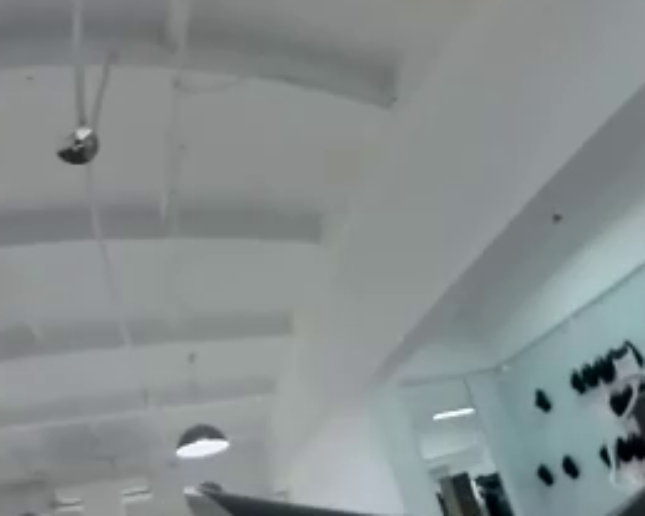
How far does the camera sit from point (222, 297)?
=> 436.5 centimetres.
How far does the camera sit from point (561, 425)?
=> 320.9 centimetres.
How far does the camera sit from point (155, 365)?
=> 457.7 centimetres.
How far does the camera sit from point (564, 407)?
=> 322.2 centimetres.
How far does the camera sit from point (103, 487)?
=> 494.7 centimetres.
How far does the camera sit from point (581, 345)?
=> 317.7 centimetres.
